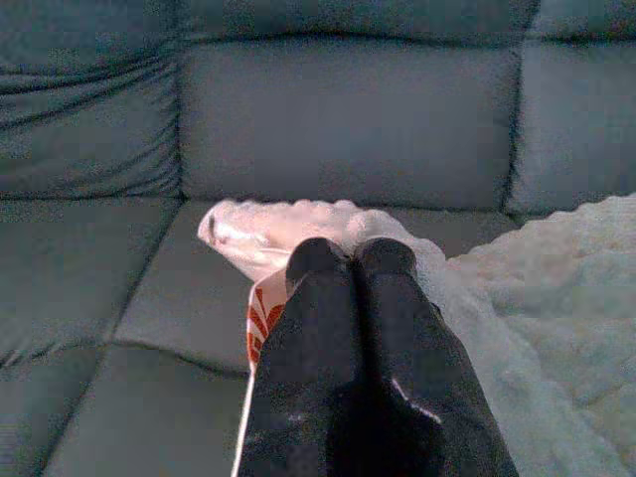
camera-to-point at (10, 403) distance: 35.9 centimeters.
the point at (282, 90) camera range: 63.3 centimeters.
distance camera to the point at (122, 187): 64.3 centimeters.
